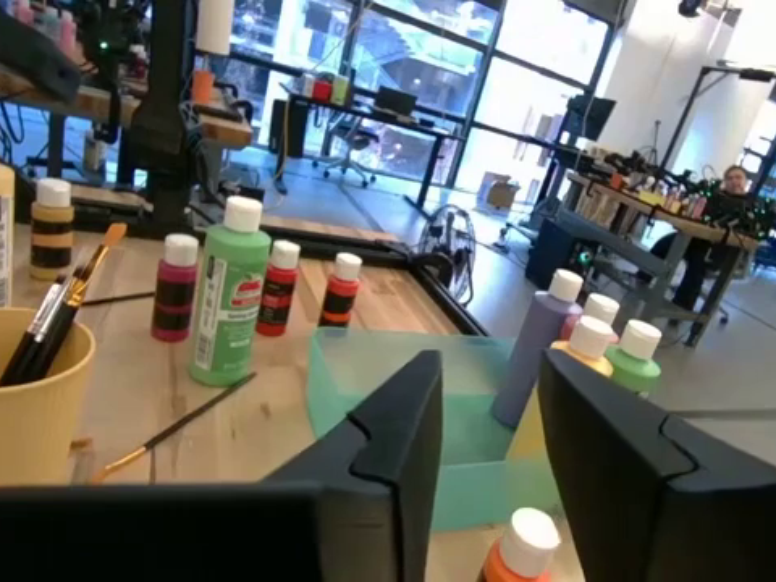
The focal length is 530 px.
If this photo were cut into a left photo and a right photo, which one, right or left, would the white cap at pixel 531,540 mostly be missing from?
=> Left
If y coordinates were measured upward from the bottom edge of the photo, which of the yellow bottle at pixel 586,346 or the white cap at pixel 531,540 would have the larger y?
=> The yellow bottle
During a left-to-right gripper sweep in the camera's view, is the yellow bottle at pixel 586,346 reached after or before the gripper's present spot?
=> After
